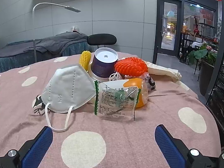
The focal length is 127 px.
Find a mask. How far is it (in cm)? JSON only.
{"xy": [68, 92], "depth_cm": 24.2}
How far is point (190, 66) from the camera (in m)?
3.040
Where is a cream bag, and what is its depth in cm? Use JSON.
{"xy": [163, 74], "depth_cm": 32.3}
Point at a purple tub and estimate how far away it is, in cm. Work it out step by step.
Pixel: (104, 64)
Edges: (92, 59), (114, 65)
Apparent size = √((114 - 92)² + (65 - 59)²) = 23 px
Real size ≈ 5.9 cm
Distance = focal length · real size / apparent size = 127 · 5.9 / 23 = 32.6 cm
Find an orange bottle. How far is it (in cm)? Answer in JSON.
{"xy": [140, 90], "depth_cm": 22.4}
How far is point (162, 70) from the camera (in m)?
0.319
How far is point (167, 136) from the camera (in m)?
0.087
